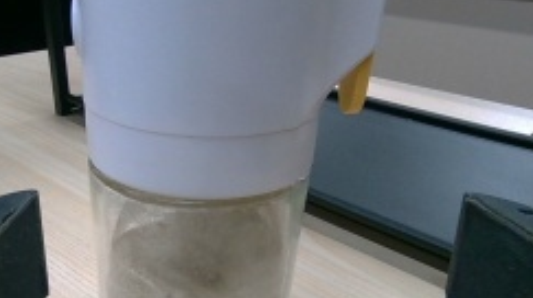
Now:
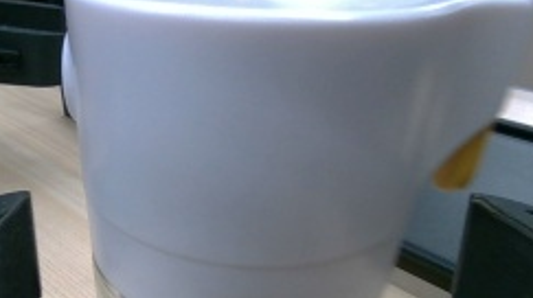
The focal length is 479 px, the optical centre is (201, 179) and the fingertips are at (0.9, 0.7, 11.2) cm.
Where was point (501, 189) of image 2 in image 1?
[477, 182]
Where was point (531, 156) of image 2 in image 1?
[494, 153]
